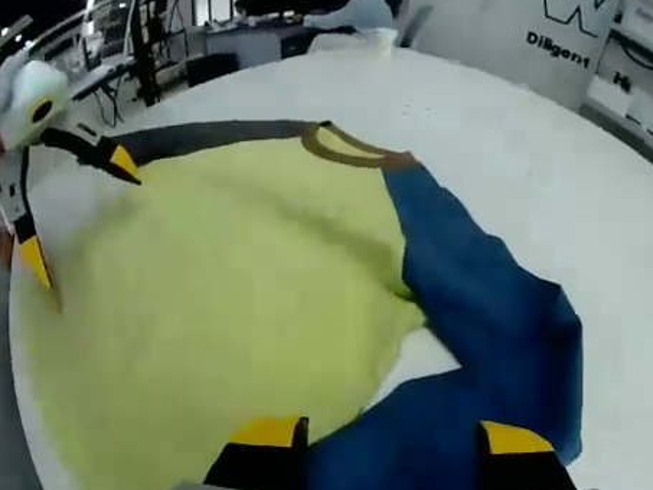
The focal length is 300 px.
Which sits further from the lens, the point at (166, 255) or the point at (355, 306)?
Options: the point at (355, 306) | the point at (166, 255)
the point at (166, 255)
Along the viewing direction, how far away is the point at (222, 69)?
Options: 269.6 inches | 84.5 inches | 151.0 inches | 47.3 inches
84.5 inches
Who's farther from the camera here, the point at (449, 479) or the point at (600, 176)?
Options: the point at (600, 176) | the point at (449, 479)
the point at (600, 176)
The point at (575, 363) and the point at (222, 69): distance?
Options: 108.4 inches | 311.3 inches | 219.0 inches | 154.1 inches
108.4 inches
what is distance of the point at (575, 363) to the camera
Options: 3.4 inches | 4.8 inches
4.8 inches
